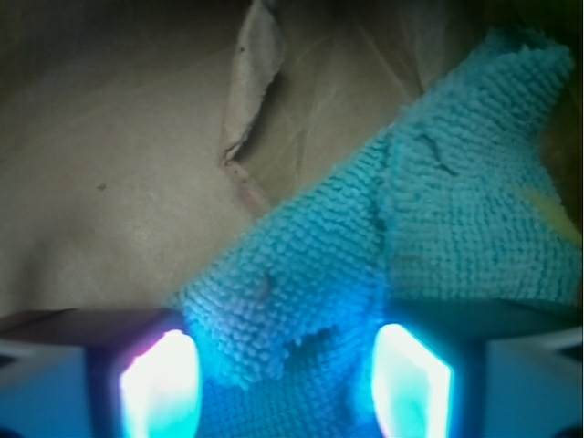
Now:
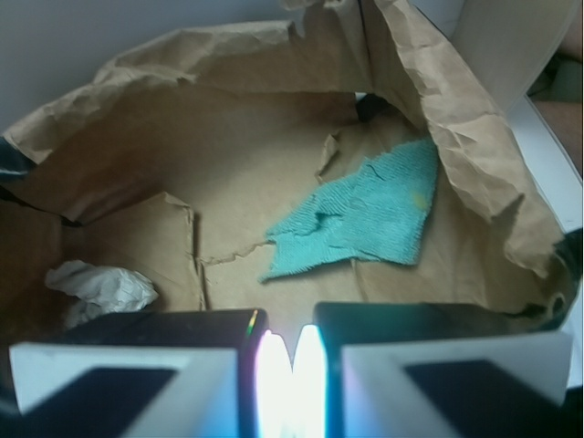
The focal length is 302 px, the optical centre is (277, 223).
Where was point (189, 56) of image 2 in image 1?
out of view
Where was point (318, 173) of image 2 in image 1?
[229, 154]
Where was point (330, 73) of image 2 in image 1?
out of view
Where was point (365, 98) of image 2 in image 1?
out of view
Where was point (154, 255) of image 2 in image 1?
out of view
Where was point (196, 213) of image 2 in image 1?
out of view
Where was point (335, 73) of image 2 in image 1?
out of view
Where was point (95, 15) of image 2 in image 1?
out of view
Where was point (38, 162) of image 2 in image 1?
out of view
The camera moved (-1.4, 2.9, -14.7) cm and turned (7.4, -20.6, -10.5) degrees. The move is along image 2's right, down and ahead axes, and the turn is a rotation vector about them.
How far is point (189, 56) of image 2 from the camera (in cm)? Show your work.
Match in image 1: out of view, so can't triangulate
Estimated depth ≈ 15.3 cm
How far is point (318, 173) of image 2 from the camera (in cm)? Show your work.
Match in image 1: (229, 154)
Lens distortion: small
Without the rotation = (229, 154) rotated by (-7.4, 20.6, 10.5) degrees = (348, 196)
Disparity in x = 348 − 318 = 30 px
Pixels from centre = 348 − 277 = 71 px
Depth = (focal length × move right − pixels from centre × move ahead) ÷ disparity = (302 × (-1.4) − 71 × (-14.7)) ÷ 30 = (-422.8 − (-1043.7)) ÷ 30 = 620.9 ÷ 30 = 20.7 cm
